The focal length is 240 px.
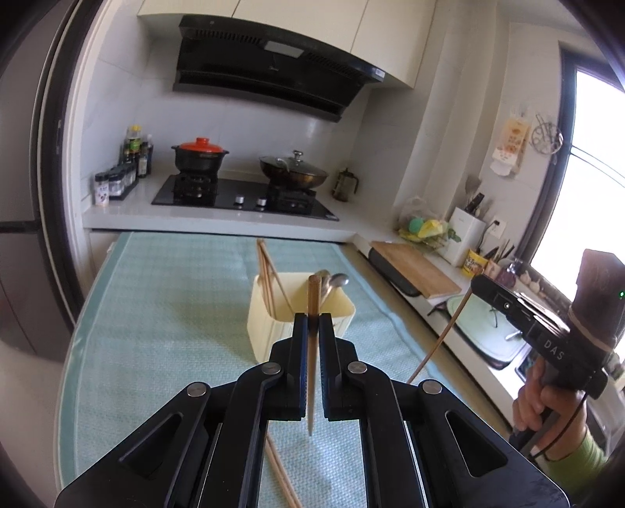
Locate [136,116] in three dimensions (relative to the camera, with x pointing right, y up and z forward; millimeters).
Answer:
(-856, 697, 796)

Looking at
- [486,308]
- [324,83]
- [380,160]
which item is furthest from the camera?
[380,160]

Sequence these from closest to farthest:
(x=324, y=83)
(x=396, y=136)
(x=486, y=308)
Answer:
1. (x=486, y=308)
2. (x=324, y=83)
3. (x=396, y=136)

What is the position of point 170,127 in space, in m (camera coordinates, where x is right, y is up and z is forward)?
(-0.691, 0.649, 0.915)

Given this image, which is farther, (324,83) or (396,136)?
(396,136)

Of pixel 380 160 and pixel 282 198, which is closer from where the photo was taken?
pixel 282 198

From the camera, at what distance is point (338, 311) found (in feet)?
1.436

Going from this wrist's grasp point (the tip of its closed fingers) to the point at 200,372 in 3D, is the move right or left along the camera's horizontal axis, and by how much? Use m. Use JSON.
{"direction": "left", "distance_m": 0.184}

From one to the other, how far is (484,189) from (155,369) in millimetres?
1366

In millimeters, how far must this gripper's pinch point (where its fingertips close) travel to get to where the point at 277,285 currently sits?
316

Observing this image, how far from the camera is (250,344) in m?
0.431

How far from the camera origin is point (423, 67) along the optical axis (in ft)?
2.602

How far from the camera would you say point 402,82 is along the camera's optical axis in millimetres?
853

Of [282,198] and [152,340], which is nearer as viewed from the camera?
[152,340]

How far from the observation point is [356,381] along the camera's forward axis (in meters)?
0.070

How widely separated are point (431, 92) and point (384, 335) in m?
1.037

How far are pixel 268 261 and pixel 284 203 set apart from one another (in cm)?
61.2

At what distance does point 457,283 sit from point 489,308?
0.574 feet

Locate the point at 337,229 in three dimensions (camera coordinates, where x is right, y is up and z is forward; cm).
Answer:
(10.2, 11.0, 91.5)

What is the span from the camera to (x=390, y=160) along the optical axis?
1071 mm

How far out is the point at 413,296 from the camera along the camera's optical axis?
0.662 metres

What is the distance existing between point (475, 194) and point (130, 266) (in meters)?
1.385

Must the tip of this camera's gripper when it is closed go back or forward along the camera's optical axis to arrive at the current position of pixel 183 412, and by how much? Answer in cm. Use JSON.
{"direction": "back", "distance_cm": 7.8}

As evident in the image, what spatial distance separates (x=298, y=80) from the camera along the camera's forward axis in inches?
35.21

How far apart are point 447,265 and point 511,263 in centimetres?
31.4

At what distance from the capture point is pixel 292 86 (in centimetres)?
92.0

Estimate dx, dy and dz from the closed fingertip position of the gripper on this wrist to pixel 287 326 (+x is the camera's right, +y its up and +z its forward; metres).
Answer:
(-0.033, -0.064, 0.211)
